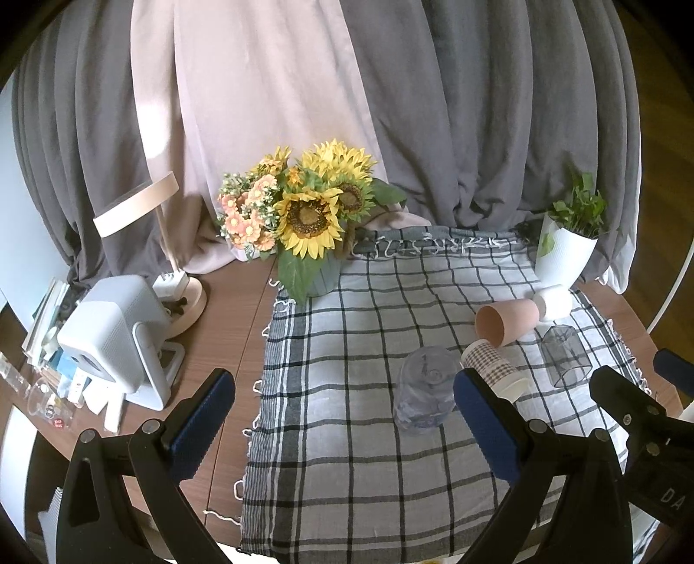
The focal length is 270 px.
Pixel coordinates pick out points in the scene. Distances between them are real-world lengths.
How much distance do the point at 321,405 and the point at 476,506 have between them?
9.89 inches

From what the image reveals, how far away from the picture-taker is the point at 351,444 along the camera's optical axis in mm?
300

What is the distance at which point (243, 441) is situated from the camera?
30.7 centimetres

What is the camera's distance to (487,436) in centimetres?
7.2

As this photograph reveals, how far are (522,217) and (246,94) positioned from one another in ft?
2.331

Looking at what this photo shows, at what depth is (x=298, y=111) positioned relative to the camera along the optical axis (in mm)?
426

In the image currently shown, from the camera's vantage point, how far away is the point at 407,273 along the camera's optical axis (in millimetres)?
549

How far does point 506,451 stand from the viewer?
6.0 cm

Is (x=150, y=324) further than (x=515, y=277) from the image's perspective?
No

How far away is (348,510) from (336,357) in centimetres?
22.9

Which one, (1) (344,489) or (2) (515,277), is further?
(2) (515,277)

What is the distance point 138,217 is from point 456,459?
560mm

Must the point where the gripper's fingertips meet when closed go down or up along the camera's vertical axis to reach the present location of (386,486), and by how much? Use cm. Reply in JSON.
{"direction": "down", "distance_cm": 19.3}

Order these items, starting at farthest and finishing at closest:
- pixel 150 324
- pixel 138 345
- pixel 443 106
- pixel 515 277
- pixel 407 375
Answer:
1. pixel 515 277
2. pixel 443 106
3. pixel 150 324
4. pixel 138 345
5. pixel 407 375

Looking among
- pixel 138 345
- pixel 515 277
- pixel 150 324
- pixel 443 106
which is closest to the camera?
pixel 138 345

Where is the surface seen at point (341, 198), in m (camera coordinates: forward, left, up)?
(0.348, 0.004, 0.132)

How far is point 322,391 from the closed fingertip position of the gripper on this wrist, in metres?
0.253

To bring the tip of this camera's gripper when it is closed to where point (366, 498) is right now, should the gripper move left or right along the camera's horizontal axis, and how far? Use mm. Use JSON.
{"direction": "right", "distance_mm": 26}

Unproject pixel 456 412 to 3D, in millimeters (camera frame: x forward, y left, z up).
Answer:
(315, -153, -161)

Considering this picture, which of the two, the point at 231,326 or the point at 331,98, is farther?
the point at 231,326

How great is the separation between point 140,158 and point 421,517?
0.875 m

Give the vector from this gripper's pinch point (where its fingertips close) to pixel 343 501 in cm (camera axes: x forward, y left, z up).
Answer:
(11.1, 0.1, -20.7)

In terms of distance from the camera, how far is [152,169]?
44.1 cm

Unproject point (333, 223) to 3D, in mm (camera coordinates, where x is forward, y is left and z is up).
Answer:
(321, 13, 87)

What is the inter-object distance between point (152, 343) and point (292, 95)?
1.634ft

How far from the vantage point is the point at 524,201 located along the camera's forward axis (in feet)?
1.868

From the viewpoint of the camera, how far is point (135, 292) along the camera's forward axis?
11.70 inches
